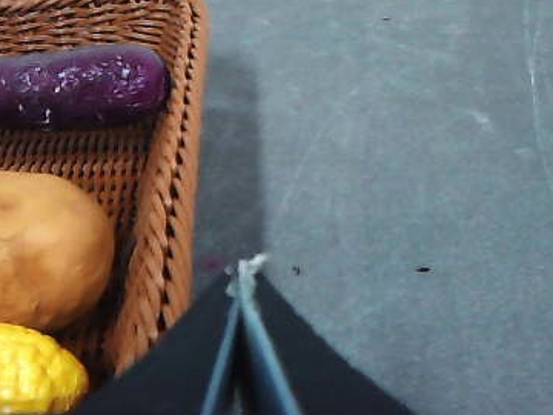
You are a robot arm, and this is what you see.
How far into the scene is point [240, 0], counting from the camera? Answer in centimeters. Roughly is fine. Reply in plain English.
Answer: Relative to the camera, point [240, 0] sits at a depth of 51 cm.
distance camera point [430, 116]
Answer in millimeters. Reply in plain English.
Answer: The estimated depth of point [430, 116] from the camera is 379 mm.
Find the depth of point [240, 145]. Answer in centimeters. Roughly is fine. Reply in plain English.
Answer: The distance between the lens and point [240, 145] is 37 cm.
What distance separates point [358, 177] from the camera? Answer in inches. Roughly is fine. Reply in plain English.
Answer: The distance between the lens and point [358, 177] is 13 in.
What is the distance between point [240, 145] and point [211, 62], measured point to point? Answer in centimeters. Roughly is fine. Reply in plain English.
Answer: A straight line from point [240, 145] to point [211, 62] would be 9 cm long.
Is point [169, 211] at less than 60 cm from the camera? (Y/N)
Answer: Y
